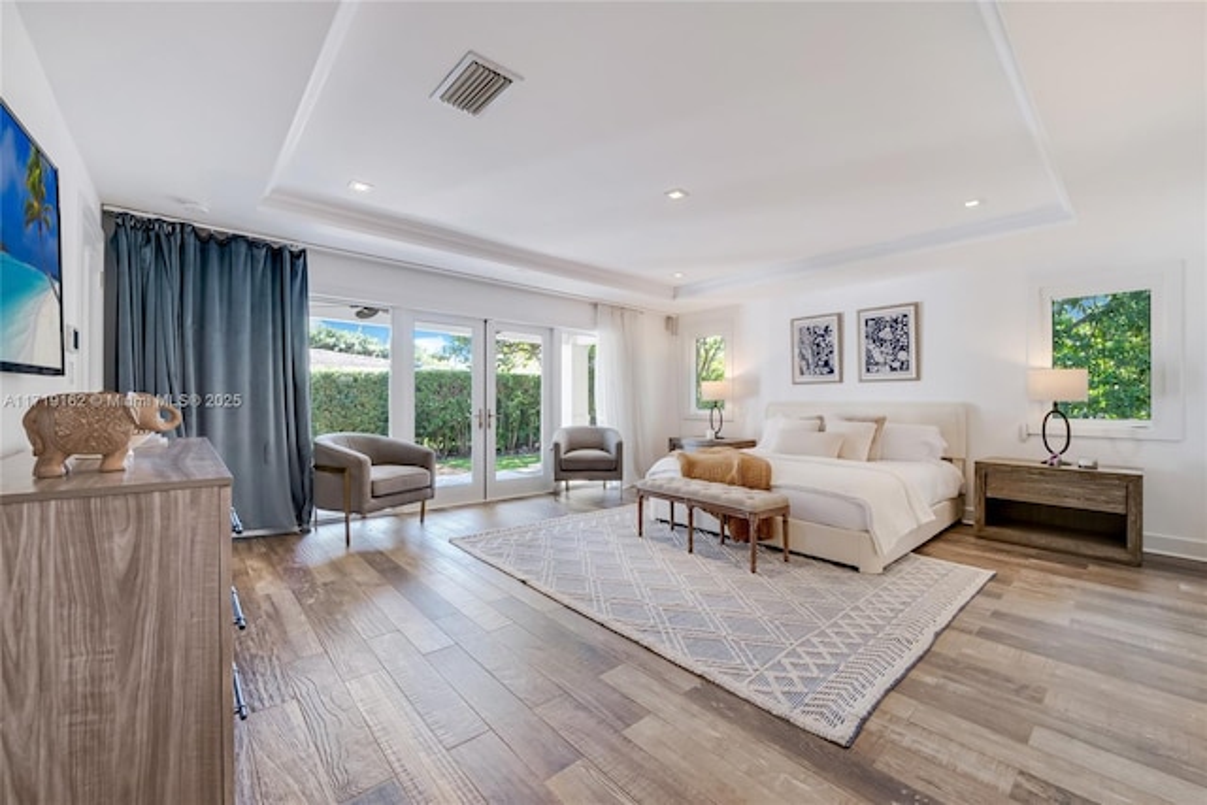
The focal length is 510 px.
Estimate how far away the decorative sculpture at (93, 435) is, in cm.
118.9
